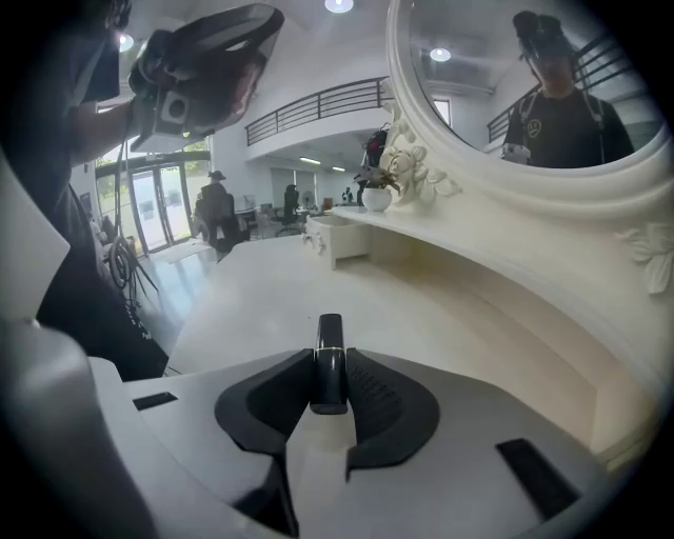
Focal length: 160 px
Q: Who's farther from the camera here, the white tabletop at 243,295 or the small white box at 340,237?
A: The small white box
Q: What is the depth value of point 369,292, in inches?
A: Roughly 8.5 in
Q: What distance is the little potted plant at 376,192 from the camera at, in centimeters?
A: Roughly 29.0 cm
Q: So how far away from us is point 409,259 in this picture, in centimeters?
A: Roughly 31.1 cm
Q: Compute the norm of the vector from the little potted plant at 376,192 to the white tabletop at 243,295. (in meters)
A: Roughly 0.297 m
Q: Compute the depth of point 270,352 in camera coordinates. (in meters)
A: Roughly 0.131 m
